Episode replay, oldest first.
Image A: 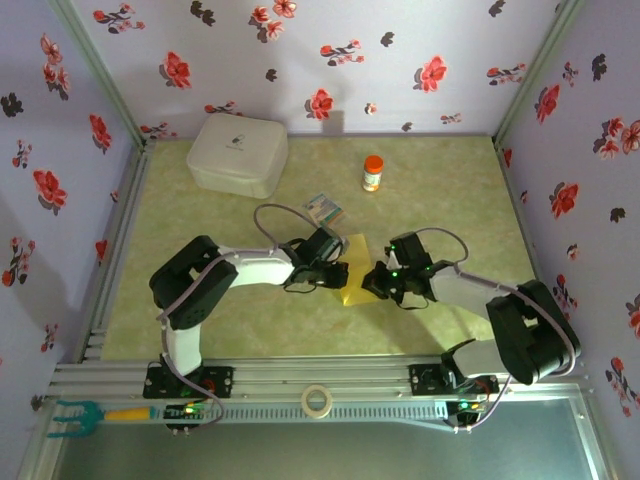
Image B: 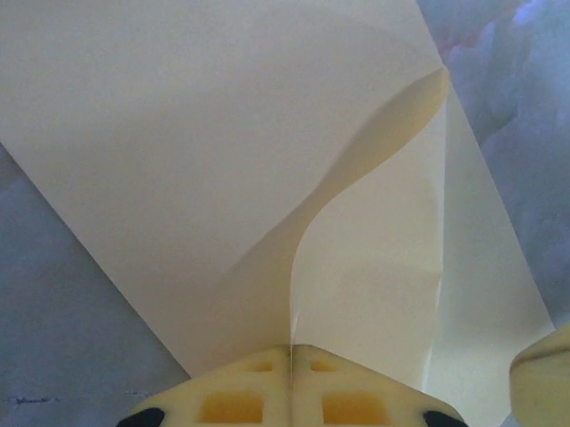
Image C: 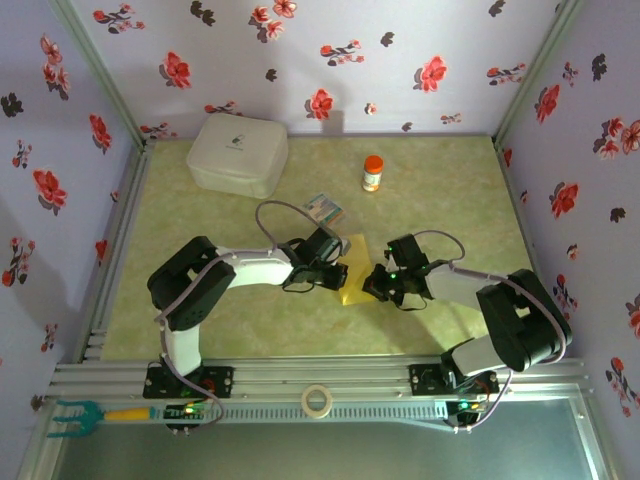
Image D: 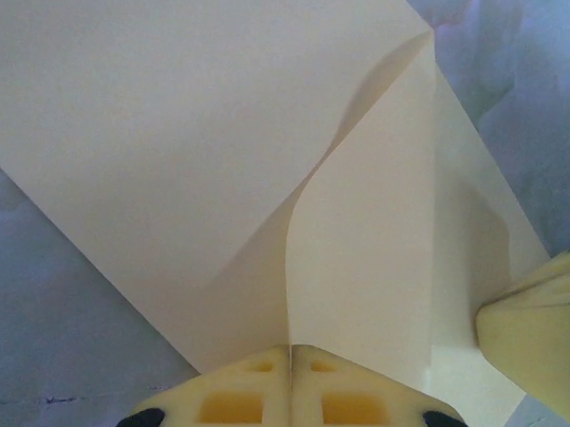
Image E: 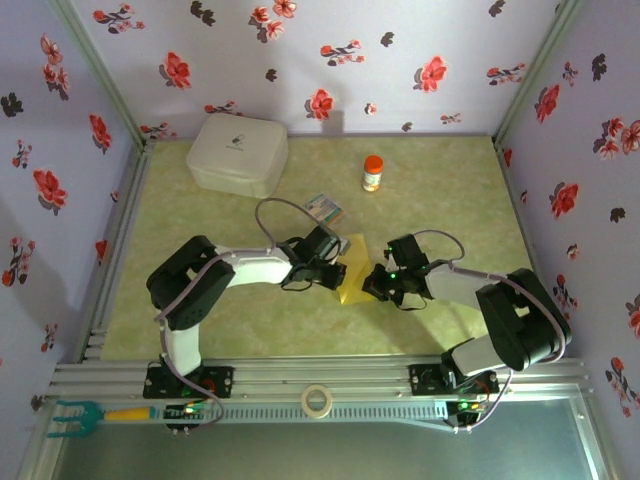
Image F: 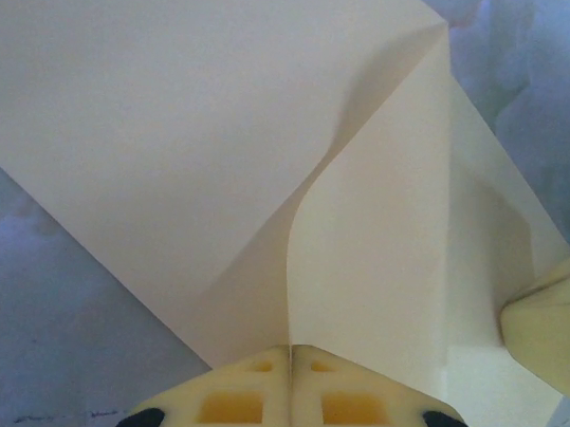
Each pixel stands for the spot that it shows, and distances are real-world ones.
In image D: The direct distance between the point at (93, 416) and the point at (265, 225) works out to 52 mm.
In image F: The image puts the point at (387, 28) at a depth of 109 mm.
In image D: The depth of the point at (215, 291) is 91 mm.
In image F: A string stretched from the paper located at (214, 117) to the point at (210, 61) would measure 13 mm.
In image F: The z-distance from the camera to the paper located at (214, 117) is 92 mm.
